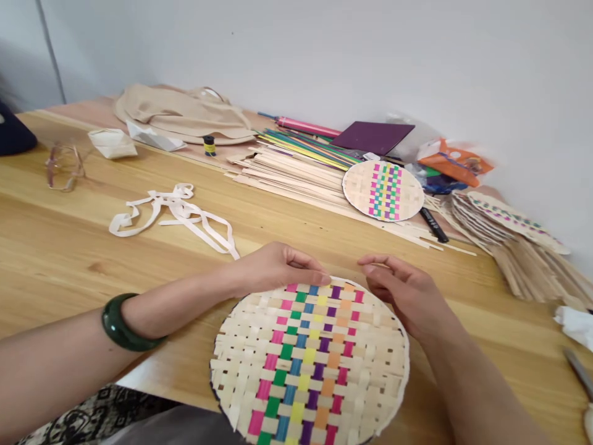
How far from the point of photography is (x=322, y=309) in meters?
0.213

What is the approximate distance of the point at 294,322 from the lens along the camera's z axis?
0.678 feet

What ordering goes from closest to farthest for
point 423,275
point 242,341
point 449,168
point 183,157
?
point 242,341 < point 423,275 < point 183,157 < point 449,168

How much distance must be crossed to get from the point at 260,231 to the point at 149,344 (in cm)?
20.7

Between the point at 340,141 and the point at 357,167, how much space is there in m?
0.195

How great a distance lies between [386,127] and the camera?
51.1cm

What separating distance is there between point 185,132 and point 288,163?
273 mm

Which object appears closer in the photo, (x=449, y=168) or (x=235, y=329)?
(x=235, y=329)

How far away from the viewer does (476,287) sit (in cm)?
36.3

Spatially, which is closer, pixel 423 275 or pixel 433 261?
pixel 423 275

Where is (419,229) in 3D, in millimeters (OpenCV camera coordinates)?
(255, 19, 416)

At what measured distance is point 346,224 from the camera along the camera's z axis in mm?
379

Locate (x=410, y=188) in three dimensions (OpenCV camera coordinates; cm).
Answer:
(25.1, -10.1, 44.3)

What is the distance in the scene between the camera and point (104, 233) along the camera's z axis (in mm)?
254

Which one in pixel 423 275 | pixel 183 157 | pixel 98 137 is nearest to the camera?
pixel 423 275

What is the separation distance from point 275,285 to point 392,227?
0.310 metres

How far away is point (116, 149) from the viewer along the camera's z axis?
0.317 meters

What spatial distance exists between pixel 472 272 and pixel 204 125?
71.7cm

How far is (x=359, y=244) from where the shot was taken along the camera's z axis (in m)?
0.352

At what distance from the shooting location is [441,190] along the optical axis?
1.794 feet

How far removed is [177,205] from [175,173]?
0.114m

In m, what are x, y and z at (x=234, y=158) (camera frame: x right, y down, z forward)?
(-0.135, -0.186, 0.422)

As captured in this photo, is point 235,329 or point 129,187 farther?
point 129,187
